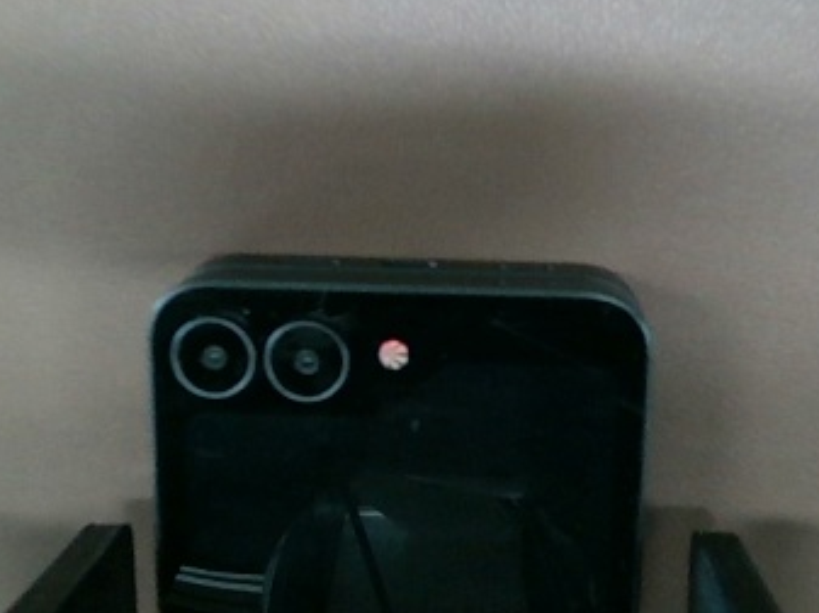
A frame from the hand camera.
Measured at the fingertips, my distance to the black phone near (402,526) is 1.3 inches.
